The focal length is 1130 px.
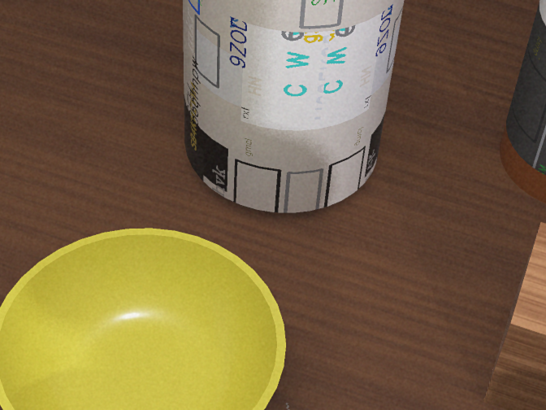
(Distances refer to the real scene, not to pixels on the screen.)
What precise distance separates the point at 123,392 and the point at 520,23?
278mm

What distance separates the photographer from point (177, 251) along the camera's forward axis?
41.4 cm

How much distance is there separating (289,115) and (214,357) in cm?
9.2

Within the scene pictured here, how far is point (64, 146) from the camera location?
479 millimetres

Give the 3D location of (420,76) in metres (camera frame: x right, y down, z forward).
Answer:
(0.068, -0.059, 0.520)

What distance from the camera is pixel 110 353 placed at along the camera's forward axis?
0.41m

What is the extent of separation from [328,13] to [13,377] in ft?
0.53

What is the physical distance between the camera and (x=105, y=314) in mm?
414

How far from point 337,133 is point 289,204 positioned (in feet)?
0.13

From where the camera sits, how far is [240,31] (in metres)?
0.39

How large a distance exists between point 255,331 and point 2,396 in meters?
0.09

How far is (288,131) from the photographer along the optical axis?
0.42 meters

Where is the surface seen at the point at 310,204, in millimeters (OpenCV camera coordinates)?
(15, 0, 451)

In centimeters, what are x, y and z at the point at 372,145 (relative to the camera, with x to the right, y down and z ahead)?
(4.0, -2.4, 45.1)

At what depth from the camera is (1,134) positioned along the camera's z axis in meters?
0.48

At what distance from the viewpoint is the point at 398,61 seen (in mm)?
527

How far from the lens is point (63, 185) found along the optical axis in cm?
46.5
